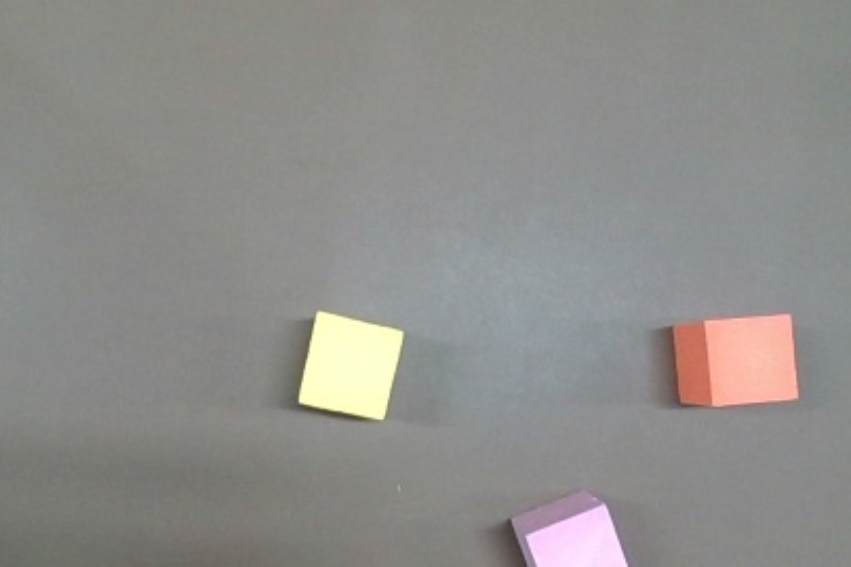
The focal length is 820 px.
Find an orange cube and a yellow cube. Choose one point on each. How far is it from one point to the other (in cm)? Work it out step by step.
Orange cube: pixel (736, 361), depth ≈ 55.3 cm
Yellow cube: pixel (352, 355), depth ≈ 53.9 cm
Gap across the image ≈ 25.9 cm
Depth gap = 55.3 − 53.9 = 1.4 cm
Total distance = √(gap across the image² + depth gap²) = √(25.9² + 1.4²) = 25.9 cm
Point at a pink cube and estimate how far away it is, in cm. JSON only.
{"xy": [567, 536], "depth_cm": 55.0}
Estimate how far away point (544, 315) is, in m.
0.606
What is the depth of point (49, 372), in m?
0.588
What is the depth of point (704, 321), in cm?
55.6
